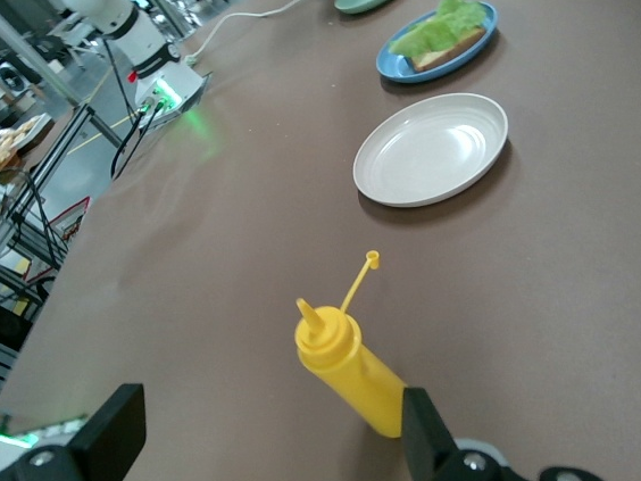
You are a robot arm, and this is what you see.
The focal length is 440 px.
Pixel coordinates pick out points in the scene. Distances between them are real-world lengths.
1. Give me the direct distance from point <238, 314> to point <556, 98>.
478 millimetres
2. What distance is point <300, 77> from the camera at?
942 millimetres
3. ok so point <275, 28> and point <605, 448>, which one is further away from the camera in this shot
Point <275, 28>
